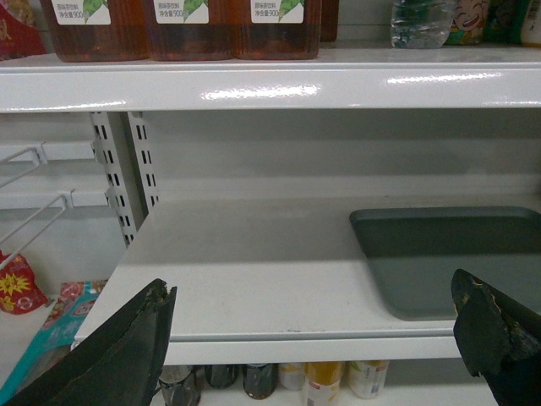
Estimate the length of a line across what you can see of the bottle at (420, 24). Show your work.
Real size ≈ 6.8 cm
Edge pixels: (391, 24), (450, 24)
Size in the image = 450 - 391 = 59 px
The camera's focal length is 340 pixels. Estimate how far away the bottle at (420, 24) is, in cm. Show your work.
Distance from the camera = focal length · real size / size in the image = 340 · 6.8 / 59 = 39.2 cm
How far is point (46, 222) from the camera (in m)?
0.659
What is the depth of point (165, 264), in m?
0.512
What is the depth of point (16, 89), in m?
0.229
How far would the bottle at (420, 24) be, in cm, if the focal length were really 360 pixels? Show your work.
Distance from the camera = focal length · real size / size in the image = 360 · 6.8 / 59 = 41.5 cm
